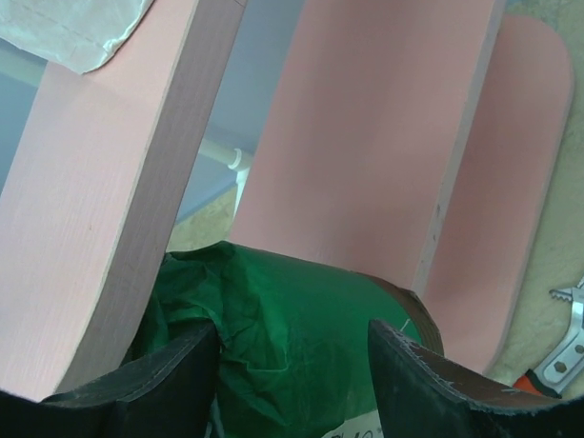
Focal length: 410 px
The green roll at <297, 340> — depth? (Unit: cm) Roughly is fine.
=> 14 centimetres.
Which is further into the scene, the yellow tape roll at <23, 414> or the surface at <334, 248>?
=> Yellow tape roll not found.
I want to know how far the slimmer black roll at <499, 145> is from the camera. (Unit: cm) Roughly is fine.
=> Not in view.
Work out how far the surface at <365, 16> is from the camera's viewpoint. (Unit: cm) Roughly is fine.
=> 31 centimetres.
